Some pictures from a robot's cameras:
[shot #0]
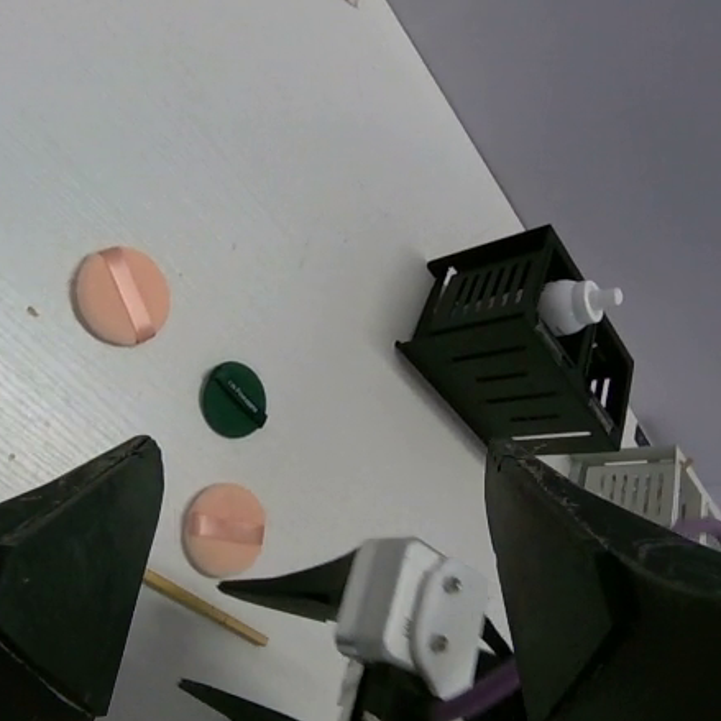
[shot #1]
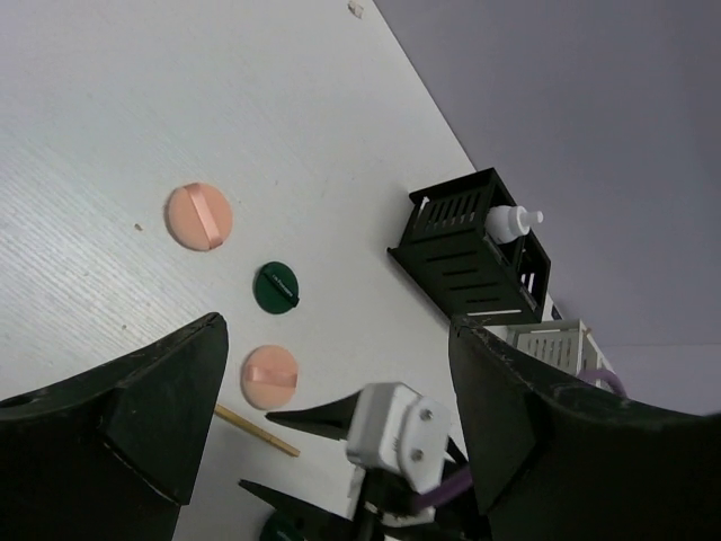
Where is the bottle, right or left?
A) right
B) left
A)
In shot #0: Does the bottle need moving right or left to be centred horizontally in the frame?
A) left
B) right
A)
